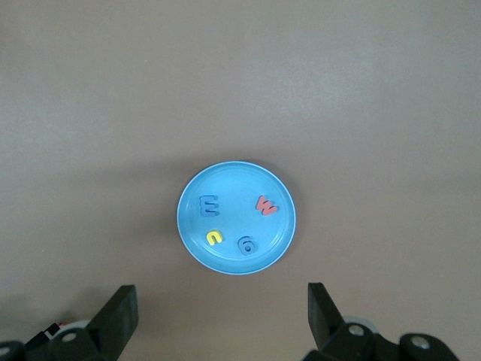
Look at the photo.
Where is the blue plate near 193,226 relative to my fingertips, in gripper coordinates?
left: 7.0 cm, then down: 5.8 cm, then forward: 33.8 cm
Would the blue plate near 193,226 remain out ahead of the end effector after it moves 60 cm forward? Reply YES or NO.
NO
